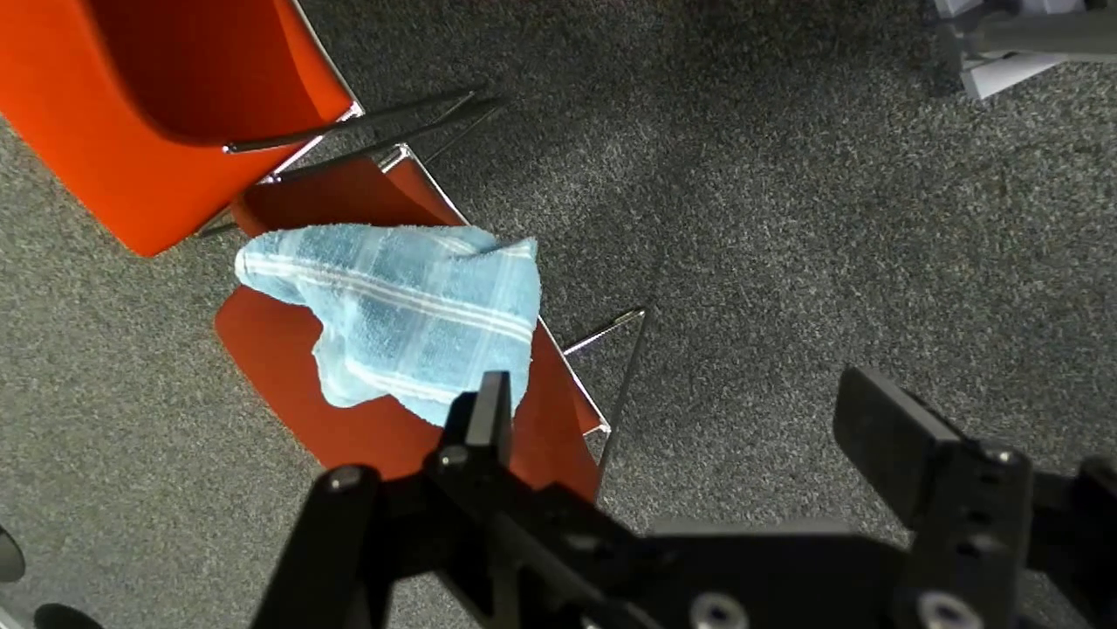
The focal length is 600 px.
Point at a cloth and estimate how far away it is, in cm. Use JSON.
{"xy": [421, 293], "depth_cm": 40.7}
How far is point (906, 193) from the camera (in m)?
1.01
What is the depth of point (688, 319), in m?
1.18
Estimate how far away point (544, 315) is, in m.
1.24
